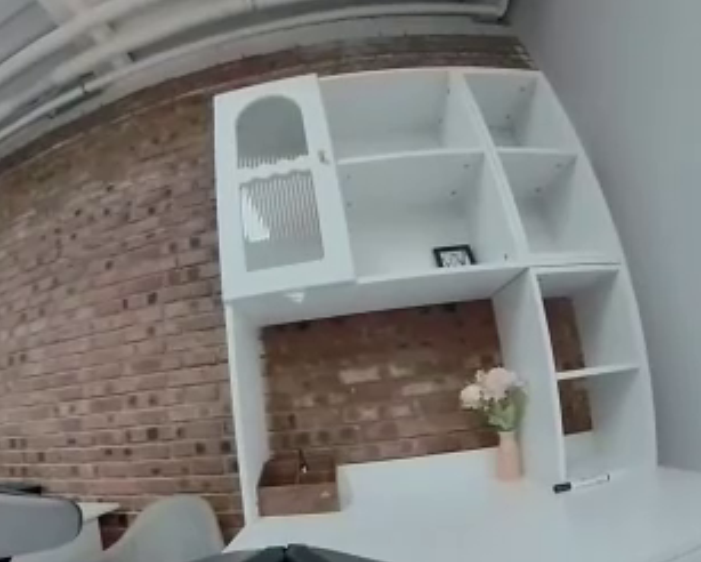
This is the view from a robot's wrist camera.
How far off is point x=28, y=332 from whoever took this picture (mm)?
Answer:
About 1044 millimetres.
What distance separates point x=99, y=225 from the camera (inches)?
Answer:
About 47.3 inches.
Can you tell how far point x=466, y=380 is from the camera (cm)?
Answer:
About 101.0 centimetres.
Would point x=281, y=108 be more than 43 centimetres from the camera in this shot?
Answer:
Yes.
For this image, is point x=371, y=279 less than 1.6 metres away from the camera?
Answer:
Yes.
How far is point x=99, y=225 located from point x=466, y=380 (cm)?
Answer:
About 147.0 centimetres.
